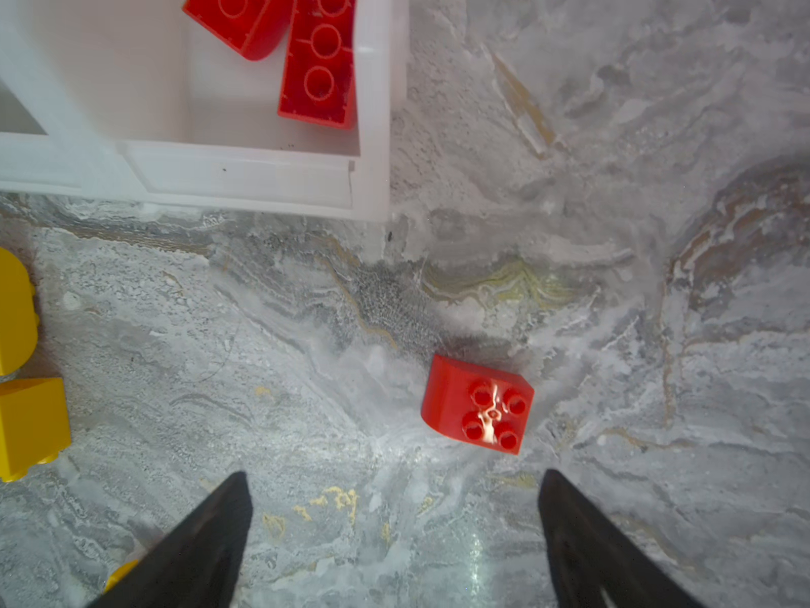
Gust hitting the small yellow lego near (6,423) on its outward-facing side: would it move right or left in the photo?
right

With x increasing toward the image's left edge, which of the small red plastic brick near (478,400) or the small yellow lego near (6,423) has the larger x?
the small yellow lego

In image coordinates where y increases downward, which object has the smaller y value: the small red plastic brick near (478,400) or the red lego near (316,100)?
the red lego

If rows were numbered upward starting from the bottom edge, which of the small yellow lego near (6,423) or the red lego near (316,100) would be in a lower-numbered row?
the small yellow lego

